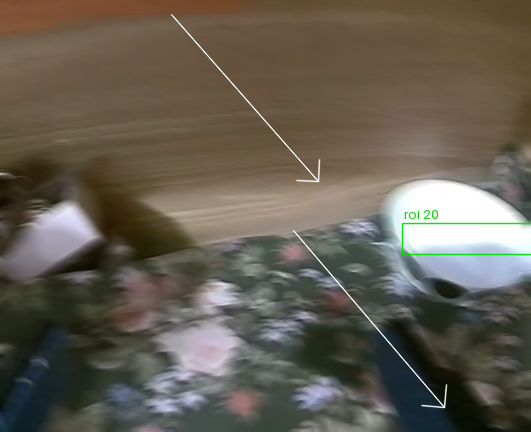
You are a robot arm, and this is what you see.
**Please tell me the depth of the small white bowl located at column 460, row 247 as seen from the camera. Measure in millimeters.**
about 397mm

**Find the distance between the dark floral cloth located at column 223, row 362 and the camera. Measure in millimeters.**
about 290mm

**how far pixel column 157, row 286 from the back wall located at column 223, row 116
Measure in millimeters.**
about 129mm

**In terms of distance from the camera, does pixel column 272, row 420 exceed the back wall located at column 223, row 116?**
nope

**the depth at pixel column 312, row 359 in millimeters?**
about 301mm

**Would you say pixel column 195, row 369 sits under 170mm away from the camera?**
nope

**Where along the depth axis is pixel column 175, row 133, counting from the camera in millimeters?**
about 312mm

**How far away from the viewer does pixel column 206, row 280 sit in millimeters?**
about 347mm

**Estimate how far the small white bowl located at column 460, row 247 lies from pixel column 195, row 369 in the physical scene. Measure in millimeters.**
about 265mm

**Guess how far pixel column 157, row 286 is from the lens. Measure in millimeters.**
about 302mm

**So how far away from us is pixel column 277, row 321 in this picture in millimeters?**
about 327mm

